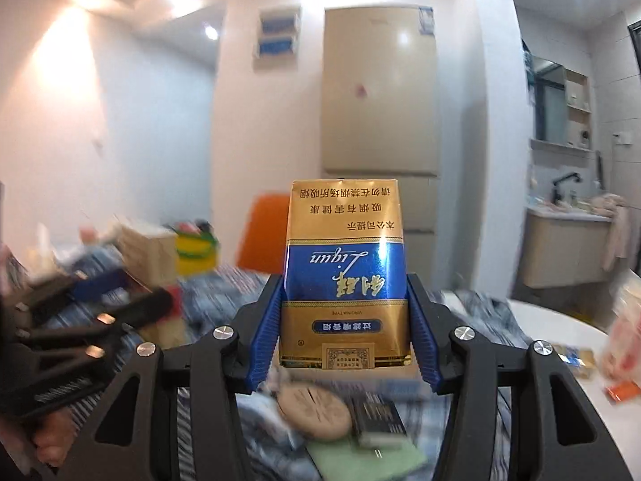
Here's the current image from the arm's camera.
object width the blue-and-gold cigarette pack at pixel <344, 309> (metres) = 0.05
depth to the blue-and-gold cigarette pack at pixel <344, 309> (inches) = 4
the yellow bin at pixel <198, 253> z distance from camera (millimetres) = 502
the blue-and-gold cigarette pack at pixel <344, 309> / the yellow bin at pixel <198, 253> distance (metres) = 0.50
